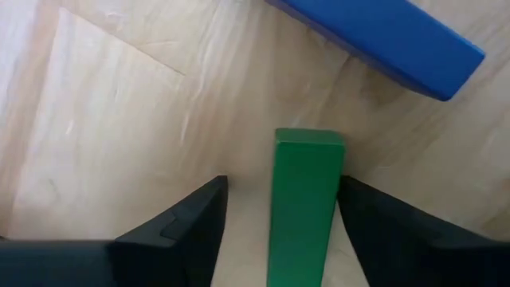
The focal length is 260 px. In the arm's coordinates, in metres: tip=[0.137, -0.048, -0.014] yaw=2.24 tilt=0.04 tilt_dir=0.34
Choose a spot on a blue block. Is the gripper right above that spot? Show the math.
Blue block: pixel (382, 36)
Spot straight below the gripper: (281, 191)
Offset right in the picture ≈ 0.022 m
Offset up in the picture ≈ 0.060 m
Picture right, in the arm's axes = (cos(yaw), sin(yaw)) = (cos(2.24), sin(2.24)) = (-0.620, 0.784)
Picture up, in the arm's axes = (-sin(yaw), cos(yaw)) = (-0.784, -0.620)
Move = offset right × picture right + offset up × picture up = 0.022 × (-0.620, 0.784) + 0.060 × (-0.784, -0.620) = (-0.061, -0.020) m
Target = tip + move = (0.137, -0.048) + (-0.061, -0.020) = (0.076, -0.068) m
Distance to move = √((-0.061)² + (-0.020)²) = 0.064 m
Lined up (within 0.02 m)? 0.064 ≥ 0.02, so no
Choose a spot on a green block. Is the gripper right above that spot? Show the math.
Green block: pixel (305, 191)
Spot straight below the gripper: (281, 191)
Offset right in the picture ≈ 0.007 m
Offset up in the picture ≈ 0.009 m
Picture right, in the arm's axes = (cos(yaw), sin(yaw)) = (cos(2.24), sin(2.24)) = (-0.620, 0.784)
Picture up, in the arm's axes = (-sin(yaw), cos(yaw)) = (-0.784, -0.620)
Move = offset right × picture right + offset up × picture up = 0.007 × (-0.620, 0.784) + 0.009 × (-0.784, -0.620) = (-0.011, 0.000) m
Target = tip + move = (0.137, -0.048) + (-0.011, 0.000) = (0.126, -0.048) m
Distance to move = √((-0.011)² + 0.000²) = 0.011 m
Lined up (within 0.02 m)? 0.011 < 0.02, so yes
